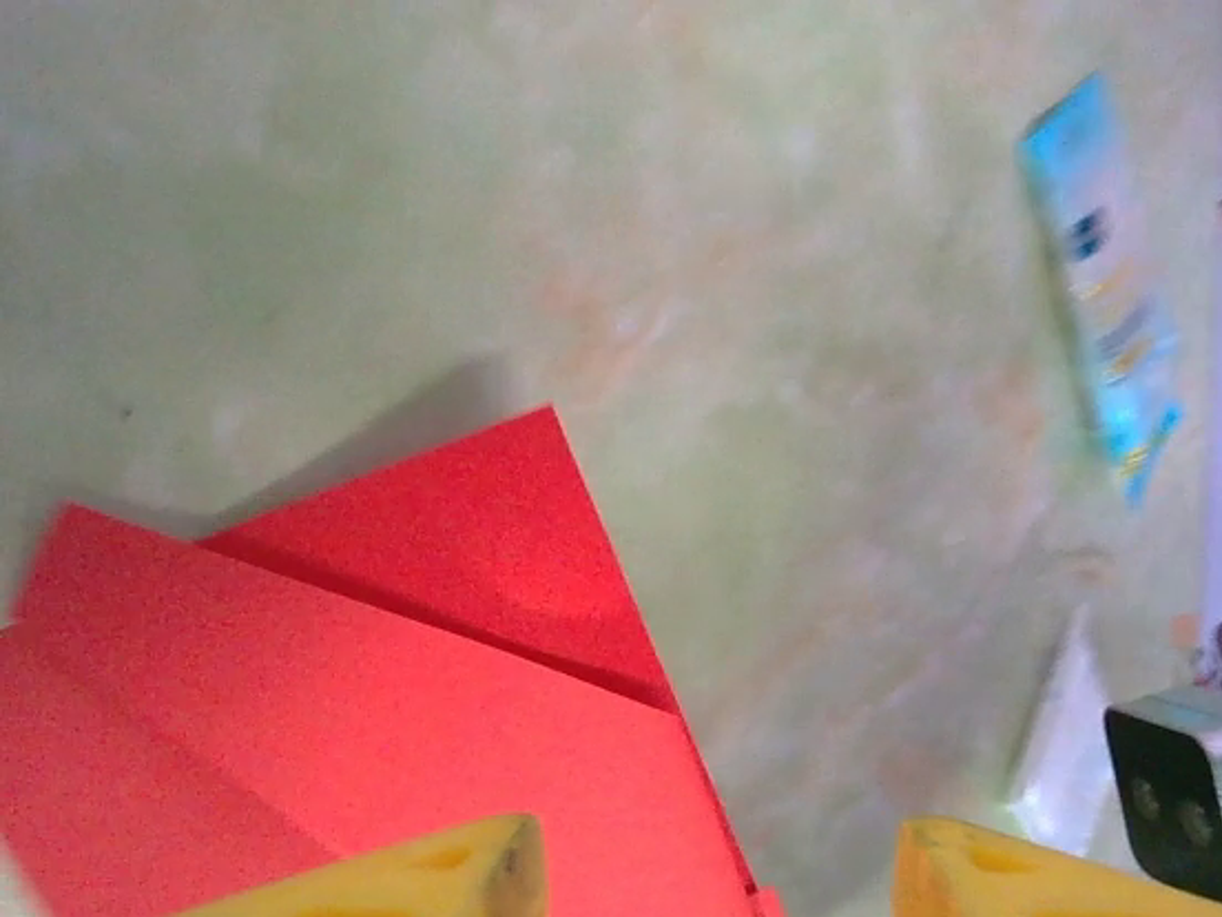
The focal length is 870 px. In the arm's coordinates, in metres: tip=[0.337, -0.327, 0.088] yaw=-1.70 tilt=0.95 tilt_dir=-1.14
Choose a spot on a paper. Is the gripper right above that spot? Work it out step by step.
Paper: at (421, 665)
Where the gripper would land: (399, 697)
Gap right in the image ≈ 0.003 m
Gap up in the image ≈ 0.004 m
Image right, in the arm's axes = (cos(yaw), sin(yaw)) = (cos(-1.70), sin(-1.70)) = (-0.129, -0.992)
Image up, in the arm's axes = (-sin(yaw), cos(yaw)) = (0.992, -0.129)
Move = gap right * image right + gap up * image up = 0.003 * (-0.129, -0.992) + 0.004 * (0.992, -0.129) = (0.004, -0.003) m
Target = tip + move = (0.337, -0.327) + (0.004, -0.003) = (0.341, -0.330) m
Length of the move = sqrt(0.004^2 + (-0.003)^2) = 0.005 m
Lined up (within 0.02 m)? 0.005 < 0.02, so yes
